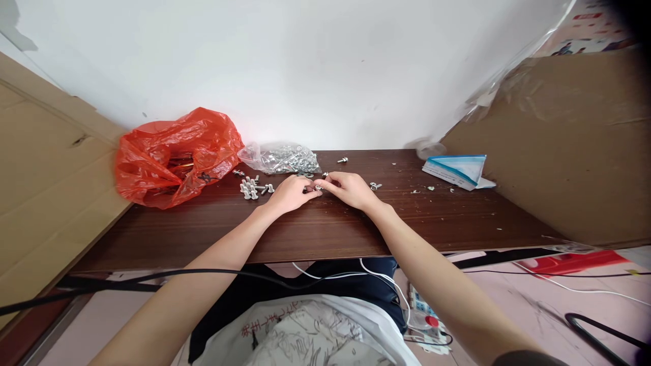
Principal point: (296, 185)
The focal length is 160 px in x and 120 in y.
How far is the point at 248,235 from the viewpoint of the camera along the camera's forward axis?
0.23m

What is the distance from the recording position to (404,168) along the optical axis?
0.45 metres

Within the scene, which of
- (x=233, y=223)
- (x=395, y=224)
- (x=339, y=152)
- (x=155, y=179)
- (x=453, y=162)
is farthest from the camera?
(x=339, y=152)

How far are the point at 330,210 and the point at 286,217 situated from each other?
0.287 ft

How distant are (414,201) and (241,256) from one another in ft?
1.18

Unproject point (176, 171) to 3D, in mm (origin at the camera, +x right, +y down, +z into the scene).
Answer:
(-294, -45, 402)

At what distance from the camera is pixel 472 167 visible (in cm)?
37.0

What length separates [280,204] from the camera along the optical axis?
26.8 centimetres

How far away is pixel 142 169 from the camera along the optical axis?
33.5cm

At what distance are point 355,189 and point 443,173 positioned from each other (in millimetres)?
294

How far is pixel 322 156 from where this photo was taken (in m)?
0.49

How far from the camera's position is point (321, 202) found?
0.34m

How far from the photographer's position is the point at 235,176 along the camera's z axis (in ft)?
1.32

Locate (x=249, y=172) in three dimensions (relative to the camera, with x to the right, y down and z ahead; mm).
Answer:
(-118, -43, 408)

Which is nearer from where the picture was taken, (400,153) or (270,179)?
(270,179)

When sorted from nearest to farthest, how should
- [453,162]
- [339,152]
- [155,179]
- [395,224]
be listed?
[395,224]
[155,179]
[453,162]
[339,152]

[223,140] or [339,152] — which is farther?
[339,152]

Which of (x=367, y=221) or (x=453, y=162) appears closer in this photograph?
(x=367, y=221)

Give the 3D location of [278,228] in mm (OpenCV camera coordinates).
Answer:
(-32, 99, 285)

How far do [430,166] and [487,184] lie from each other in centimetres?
12.6

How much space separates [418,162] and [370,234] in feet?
1.19

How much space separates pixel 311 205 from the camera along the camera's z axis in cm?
33.2

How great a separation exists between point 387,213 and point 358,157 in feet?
0.94
